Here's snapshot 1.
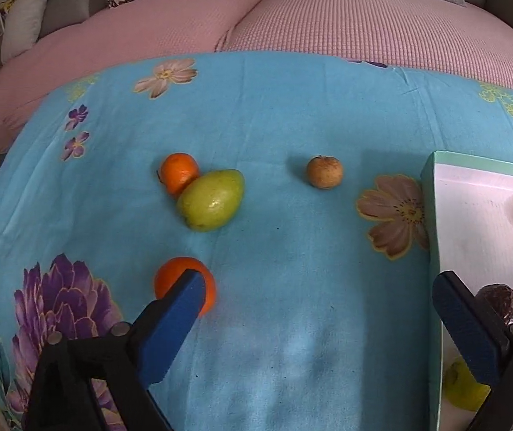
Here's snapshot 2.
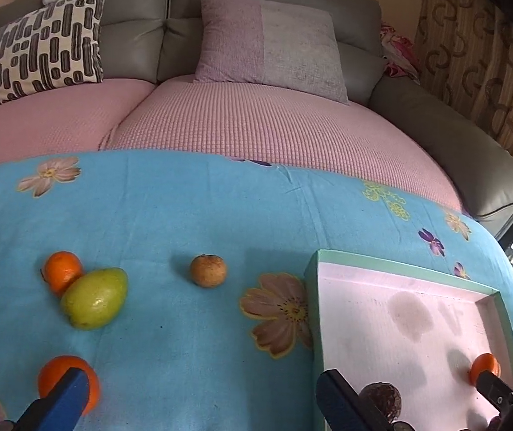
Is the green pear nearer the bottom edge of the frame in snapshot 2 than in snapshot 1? Yes.
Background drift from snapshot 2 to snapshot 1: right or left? Right.
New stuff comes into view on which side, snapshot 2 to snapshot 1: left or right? Left.
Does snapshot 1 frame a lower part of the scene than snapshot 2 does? Yes.
